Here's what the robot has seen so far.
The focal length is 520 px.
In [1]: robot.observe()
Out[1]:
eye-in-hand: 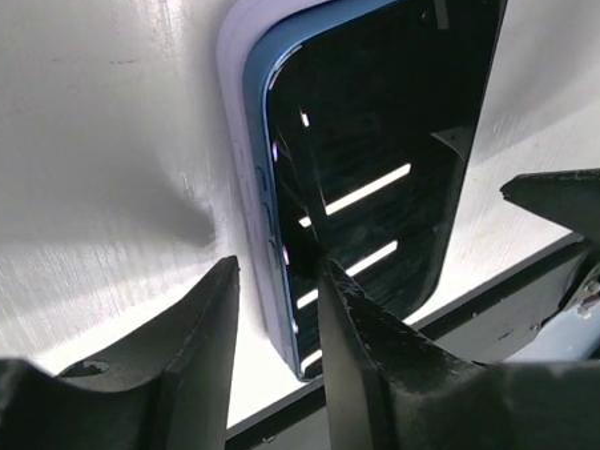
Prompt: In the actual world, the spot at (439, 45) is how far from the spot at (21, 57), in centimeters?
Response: Just about 9.0 cm.

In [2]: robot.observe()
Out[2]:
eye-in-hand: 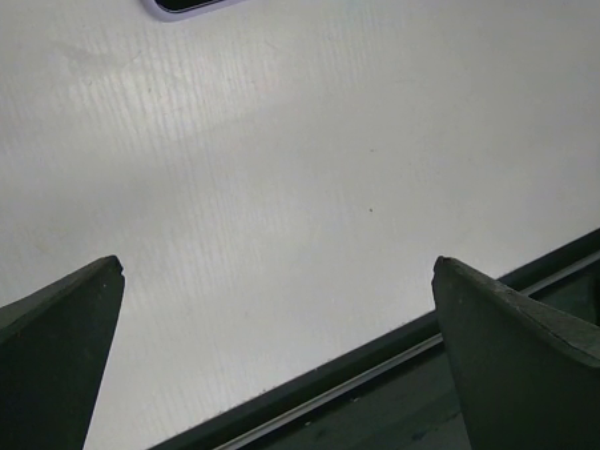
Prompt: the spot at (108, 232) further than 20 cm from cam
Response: yes

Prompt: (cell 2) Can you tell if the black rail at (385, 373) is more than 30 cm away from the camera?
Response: yes

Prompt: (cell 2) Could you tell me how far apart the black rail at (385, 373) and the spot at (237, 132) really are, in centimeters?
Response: Straight line: 21.3 cm.

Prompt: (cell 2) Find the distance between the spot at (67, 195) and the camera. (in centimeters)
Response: It's 25.3 cm away.

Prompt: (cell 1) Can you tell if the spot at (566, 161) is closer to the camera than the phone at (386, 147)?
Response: no

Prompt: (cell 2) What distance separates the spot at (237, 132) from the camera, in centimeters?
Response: It's about 28.9 cm away.

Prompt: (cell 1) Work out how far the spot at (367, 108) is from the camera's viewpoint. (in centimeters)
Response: Depth: 12.3 cm.

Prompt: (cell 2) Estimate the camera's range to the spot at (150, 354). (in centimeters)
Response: Roughly 29.4 cm.

